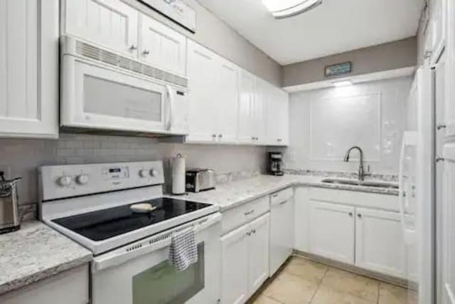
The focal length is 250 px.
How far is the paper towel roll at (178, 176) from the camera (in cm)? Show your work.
Opposite edges: (178, 153), (178, 194)
Physical size ~ 32.1 cm
Size in the image = 194 - 153 = 41 px
Distance = focal length * physical size / size in the image = 250 * 32.1 / 41 = 195.7 cm
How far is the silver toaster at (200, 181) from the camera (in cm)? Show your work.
Opposite edges: (185, 180), (215, 180)
Physical size ~ 25.3 cm
Size in the image = 215 - 185 = 30 px
Distance = focal length * physical size / size in the image = 250 * 25.3 / 30 = 210.8 cm
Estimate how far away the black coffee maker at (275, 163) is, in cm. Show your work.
Opposite edges: (275, 151), (275, 175)
Physical size ~ 33.0 cm
Size in the image = 175 - 151 = 24 px
Distance = focal length * physical size / size in the image = 250 * 33.0 / 24 = 343.8 cm
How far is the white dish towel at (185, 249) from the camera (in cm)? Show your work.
Opposite edges: (182, 229), (184, 270)
Physical size ~ 20.2 cm
Size in the image = sqrt((184 - 182)**2 + (270 - 229)**2) = 41 px
Distance = focal length * physical size / size in the image = 250 * 20.2 / 41 = 123.2 cm
